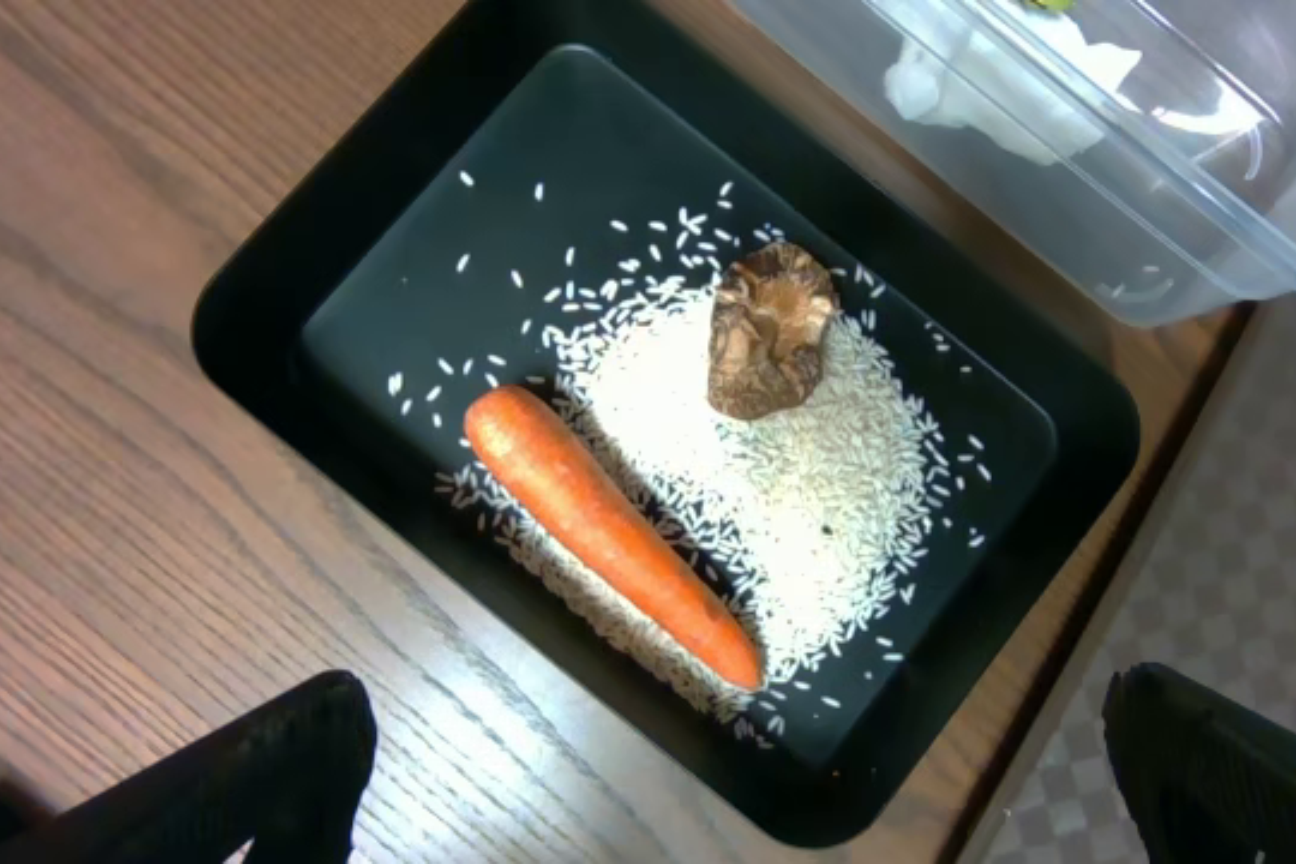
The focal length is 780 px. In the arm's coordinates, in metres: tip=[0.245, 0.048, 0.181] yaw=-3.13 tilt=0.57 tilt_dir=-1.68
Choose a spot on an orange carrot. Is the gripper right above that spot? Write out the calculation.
Orange carrot: pixel (531, 452)
Going straight down, the gripper lands at: (699, 584)
Error right in the picture ≈ -0.055 m
Error up in the picture ≈ 0.044 m
Picture right, in the arm's axes = (cos(yaw), sin(yaw)) = (cos(-3.13), sin(-3.13)) = (-1.000, -0.012)
Picture up, in the arm's axes = (-sin(yaw), cos(yaw)) = (0.012, -1.000)
Move = error right × picture right + error up × picture up = -0.055 × (-1.000, -0.012) + 0.044 × (0.012, -1.000) = (0.056, -0.043) m
New position = tip + move = (0.245, 0.048) + (0.056, -0.043) = (0.301, 0.005) m
Length of the move = √(0.056² + (-0.043)²) = 0.071 m
Lined up (within 0.02 m)? 0.071 ≥ 0.02, so no
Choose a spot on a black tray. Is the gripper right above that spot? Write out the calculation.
Black tray: pixel (562, 97)
Going straight down, the gripper lands at: (699, 584)
Error right in the picture ≈ -0.055 m
Error up in the picture ≈ 0.182 m
Picture right, in the arm's axes = (cos(yaw), sin(yaw)) = (cos(-3.13), sin(-3.13)) = (-1.000, -0.012)
Picture up, in the arm's axes = (-sin(yaw), cos(yaw)) = (0.012, -1.000)
Move = error right × picture right + error up × picture up = -0.055 × (-1.000, -0.012) + 0.182 × (0.012, -1.000) = (0.057, -0.181) m
New position = tip + move = (0.245, 0.048) + (0.057, -0.181) = (0.302, -0.133) m
Length of the move = √(0.057² + (-0.181)²) = 0.190 m
Lined up (within 0.02 m)? 0.190 ≥ 0.02, so no
